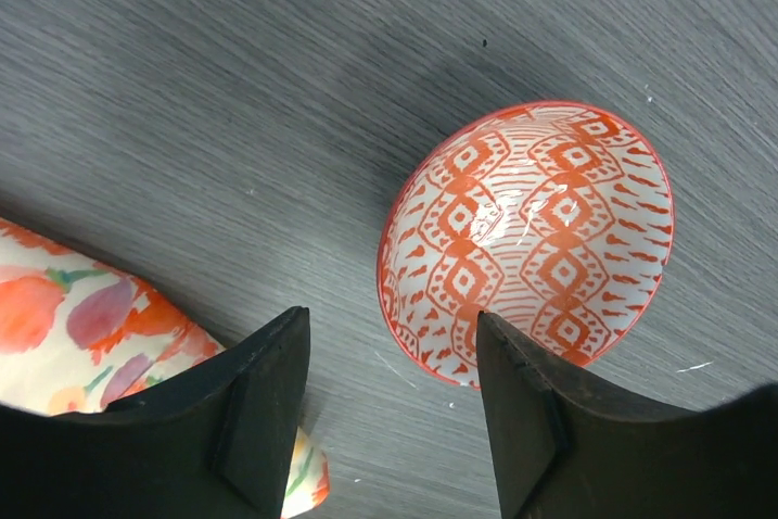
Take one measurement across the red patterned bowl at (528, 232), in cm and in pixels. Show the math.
True span ~ 11.3 cm
Opposite edges: (378, 269), (673, 211)
Span in pixels = sqrt((673 - 378)**2 + (269 - 211)**2) = 301 px
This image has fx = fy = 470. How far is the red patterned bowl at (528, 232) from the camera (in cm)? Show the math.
Depth = focal length * true span / span in pixels = 470 * 11.3 / 301 = 17.6 cm
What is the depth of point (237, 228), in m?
0.20
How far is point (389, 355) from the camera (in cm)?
24.5
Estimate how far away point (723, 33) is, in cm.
21.1
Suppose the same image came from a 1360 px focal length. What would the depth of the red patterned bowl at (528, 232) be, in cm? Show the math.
Depth = focal length * true span / span in pixels = 1360 * 11.3 / 301 = 51.1 cm
